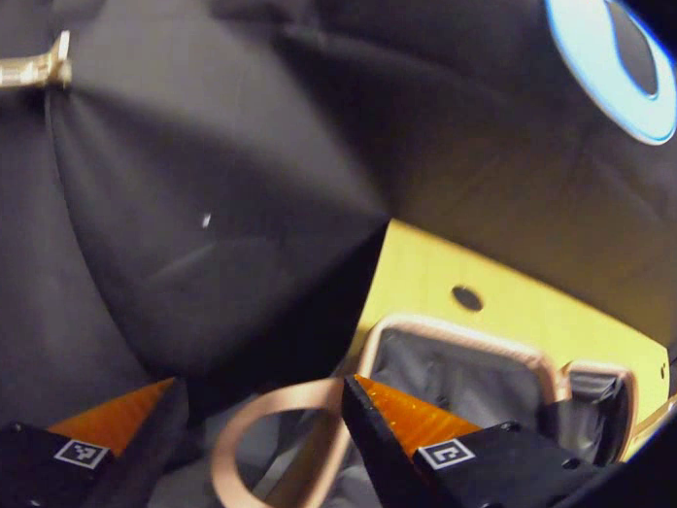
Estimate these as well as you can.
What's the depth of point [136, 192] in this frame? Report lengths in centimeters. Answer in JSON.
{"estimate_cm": 26.7}
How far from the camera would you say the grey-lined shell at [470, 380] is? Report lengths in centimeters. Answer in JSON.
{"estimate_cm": 23.6}
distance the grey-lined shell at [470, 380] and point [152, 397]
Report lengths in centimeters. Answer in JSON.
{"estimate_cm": 24.2}
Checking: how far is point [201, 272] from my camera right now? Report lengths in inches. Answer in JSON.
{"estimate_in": 15.0}
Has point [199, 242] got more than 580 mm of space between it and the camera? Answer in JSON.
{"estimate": false}
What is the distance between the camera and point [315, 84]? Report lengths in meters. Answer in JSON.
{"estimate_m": 0.312}
